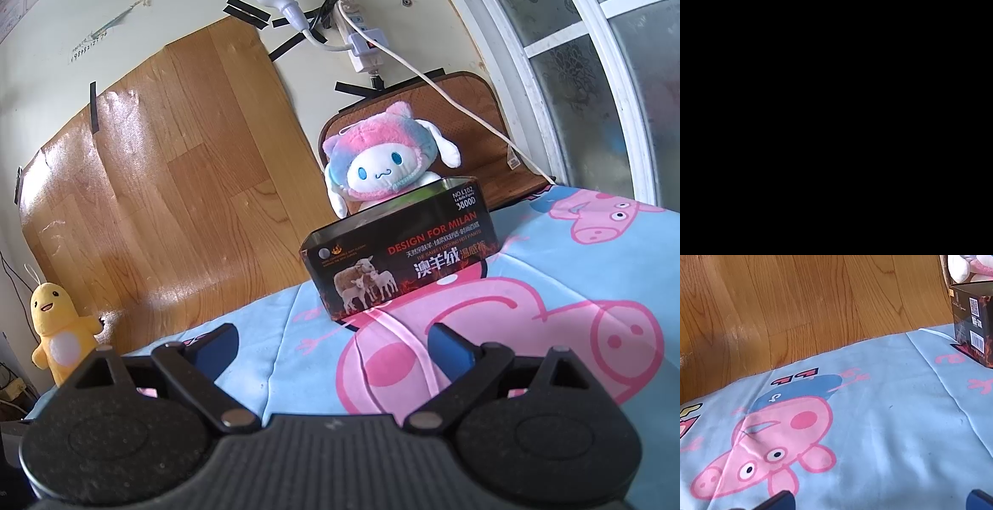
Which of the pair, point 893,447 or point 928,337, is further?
point 928,337

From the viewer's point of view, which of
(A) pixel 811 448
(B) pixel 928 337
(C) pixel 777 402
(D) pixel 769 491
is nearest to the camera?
(D) pixel 769 491

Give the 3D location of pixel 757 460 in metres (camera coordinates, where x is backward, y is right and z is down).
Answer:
(-0.240, -0.076, 0.070)

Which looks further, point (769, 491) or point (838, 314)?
point (838, 314)

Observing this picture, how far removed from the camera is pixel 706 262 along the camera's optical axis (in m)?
0.453

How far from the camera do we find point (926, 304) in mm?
481

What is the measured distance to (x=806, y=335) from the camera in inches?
19.51

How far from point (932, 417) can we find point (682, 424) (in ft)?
1.227

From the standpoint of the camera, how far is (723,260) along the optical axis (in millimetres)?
454

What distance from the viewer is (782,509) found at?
114mm

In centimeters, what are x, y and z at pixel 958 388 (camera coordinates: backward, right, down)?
(-24.5, 11.7, 0.4)

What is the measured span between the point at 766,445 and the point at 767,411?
0.244ft

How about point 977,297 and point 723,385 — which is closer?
point 977,297

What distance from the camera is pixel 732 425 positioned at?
0.322m

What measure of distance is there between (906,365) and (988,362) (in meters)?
0.100

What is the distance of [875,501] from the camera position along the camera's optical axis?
6.35 inches

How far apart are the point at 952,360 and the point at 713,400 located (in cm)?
37.4

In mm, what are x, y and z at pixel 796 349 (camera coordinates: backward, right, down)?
(-485, -73, -60)

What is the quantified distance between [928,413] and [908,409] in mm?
20

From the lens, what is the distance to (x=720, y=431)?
1.046ft

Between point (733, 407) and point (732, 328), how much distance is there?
209mm

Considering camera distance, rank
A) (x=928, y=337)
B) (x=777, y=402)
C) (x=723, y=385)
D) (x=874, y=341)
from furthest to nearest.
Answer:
(x=723, y=385)
(x=874, y=341)
(x=928, y=337)
(x=777, y=402)

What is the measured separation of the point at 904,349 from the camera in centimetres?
37.3
